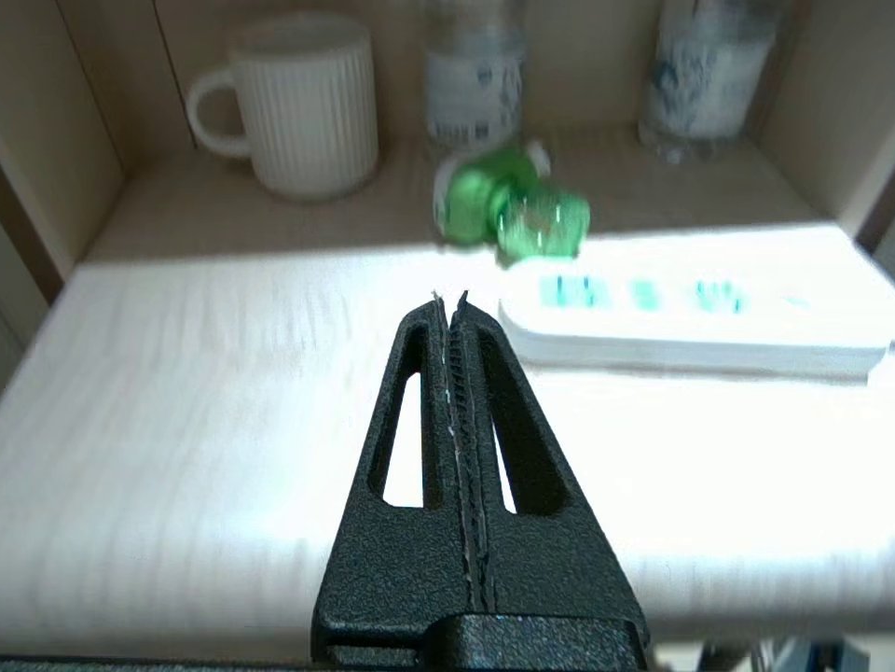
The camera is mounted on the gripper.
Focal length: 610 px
- Depth to the white power strip seen at [689, 320], please.
- Roughly 271 millimeters
- how wide the white power strip seen at [689, 320] is?
- Roughly 47 millimeters
- Estimate the distance between the camera and the ribbed white mug seen at [296, 152].
- Roughly 382 millimeters
- Before I go further, how long is the white power strip seen at [689, 320]?
- Roughly 165 millimeters
- Kindly provide the distance between the ribbed white mug seen at [296, 152] and the white power strip seen at [689, 320].
- Roughly 250 millimeters
